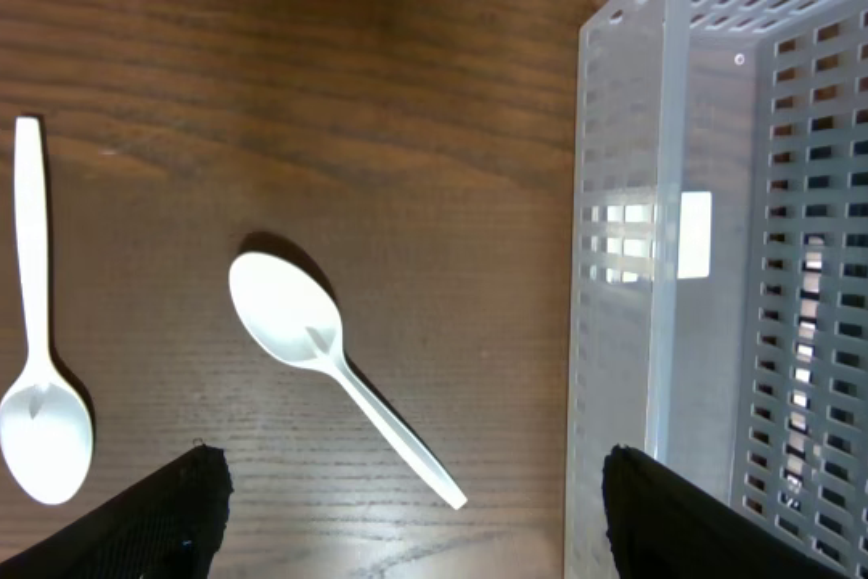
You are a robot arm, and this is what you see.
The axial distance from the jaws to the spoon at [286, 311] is 13.8 centimetres.
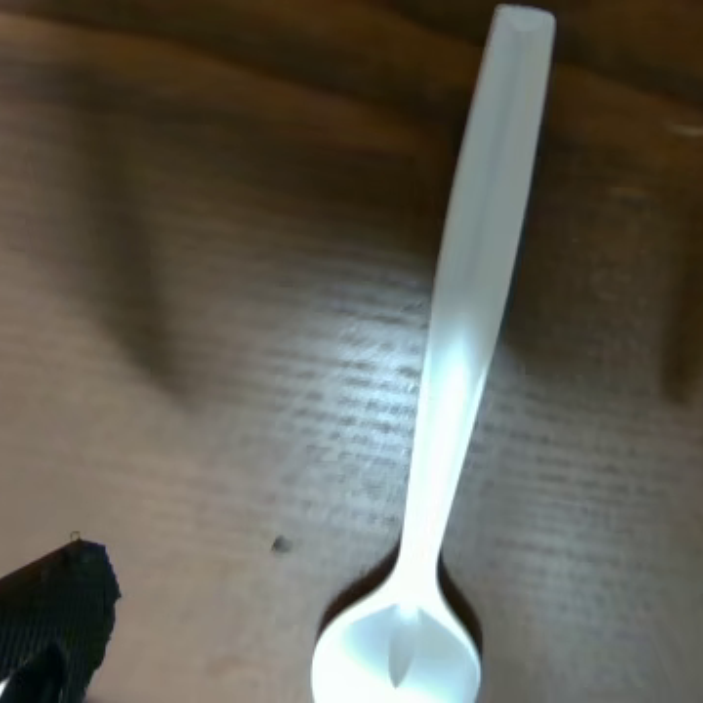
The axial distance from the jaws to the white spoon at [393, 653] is 2.3 centimetres.
